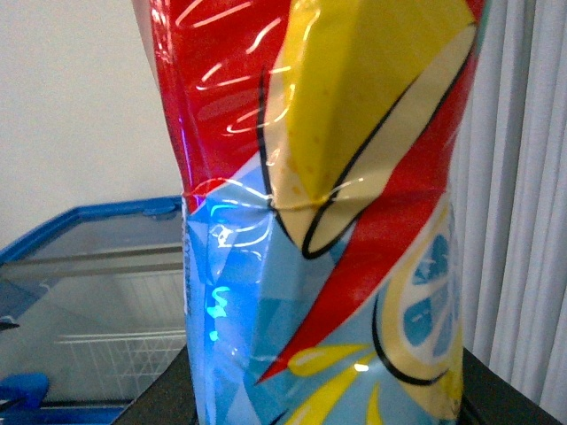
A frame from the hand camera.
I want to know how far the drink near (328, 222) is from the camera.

Somewhere near 0.06 metres.

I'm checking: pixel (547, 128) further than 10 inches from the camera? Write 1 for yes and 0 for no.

1

